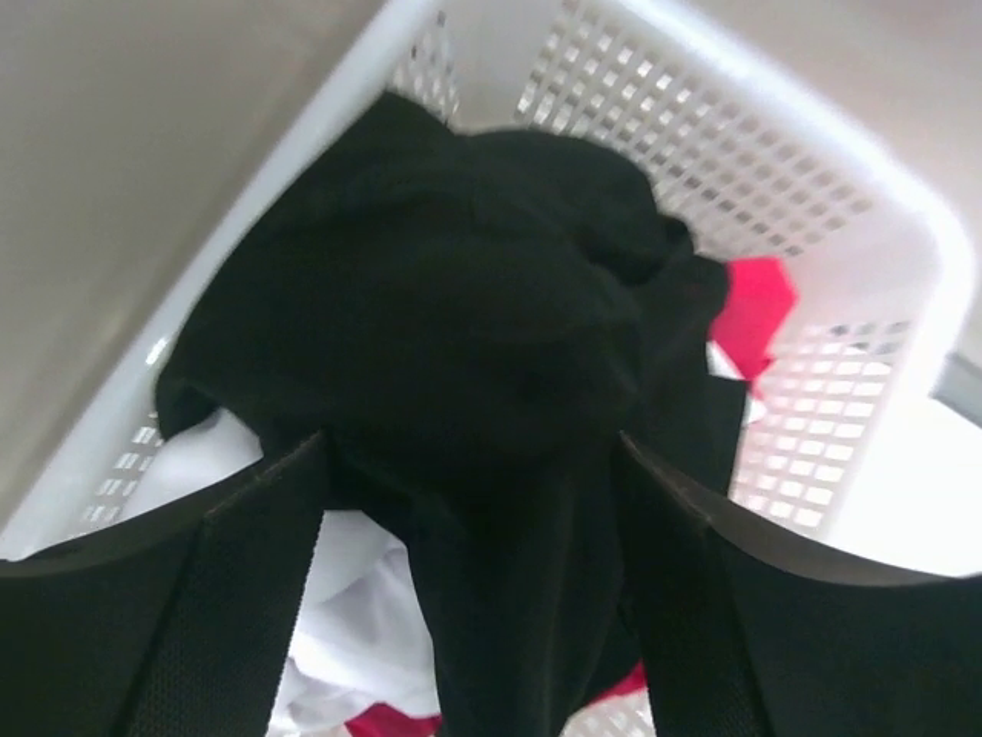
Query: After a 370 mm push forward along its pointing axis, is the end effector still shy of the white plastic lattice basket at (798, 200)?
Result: No
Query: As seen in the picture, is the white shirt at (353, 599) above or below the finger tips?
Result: Below
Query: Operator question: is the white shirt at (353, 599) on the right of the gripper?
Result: No
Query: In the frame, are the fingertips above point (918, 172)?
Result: No
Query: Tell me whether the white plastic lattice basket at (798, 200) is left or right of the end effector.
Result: right
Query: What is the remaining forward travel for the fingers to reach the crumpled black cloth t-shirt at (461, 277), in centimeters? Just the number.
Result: 4.7
